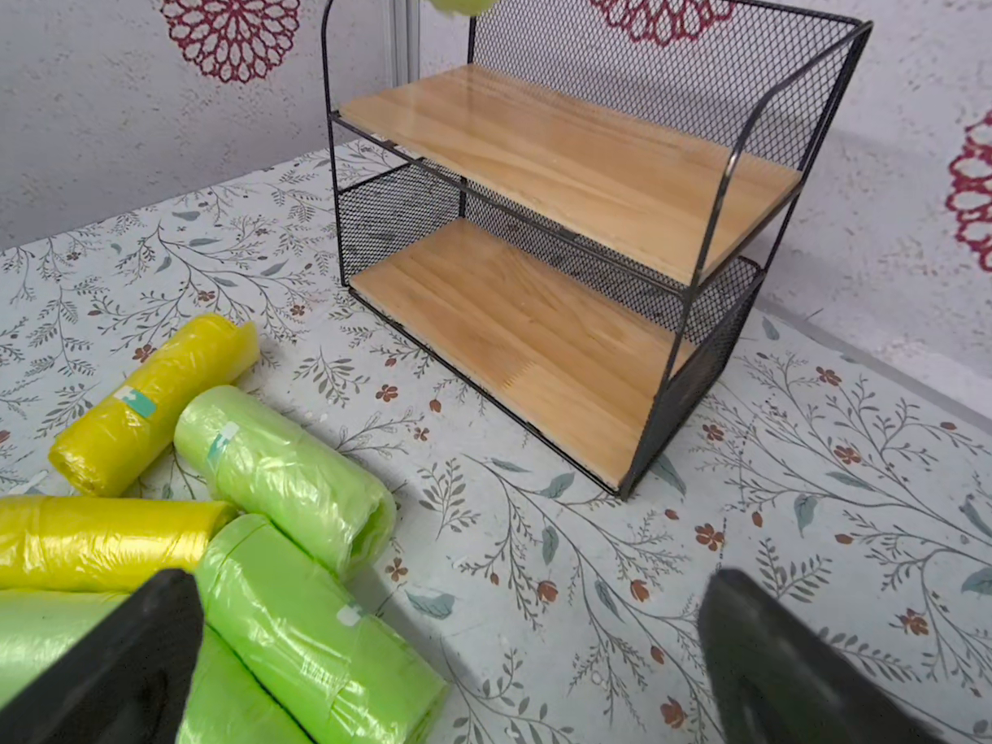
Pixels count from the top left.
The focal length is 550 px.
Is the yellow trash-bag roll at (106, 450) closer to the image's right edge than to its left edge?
no

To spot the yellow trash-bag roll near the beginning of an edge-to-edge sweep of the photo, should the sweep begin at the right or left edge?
left

